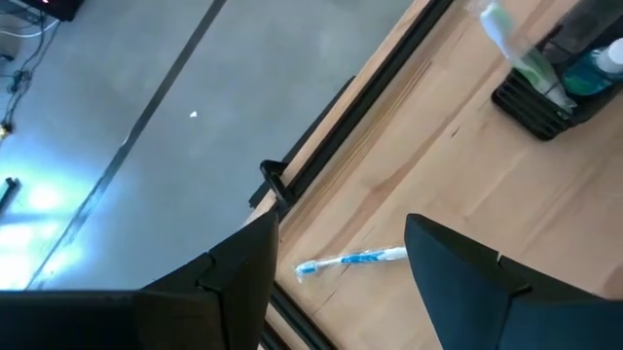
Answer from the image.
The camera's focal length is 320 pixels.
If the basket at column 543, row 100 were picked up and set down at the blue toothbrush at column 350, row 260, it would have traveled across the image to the left.
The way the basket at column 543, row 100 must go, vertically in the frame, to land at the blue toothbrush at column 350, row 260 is down.
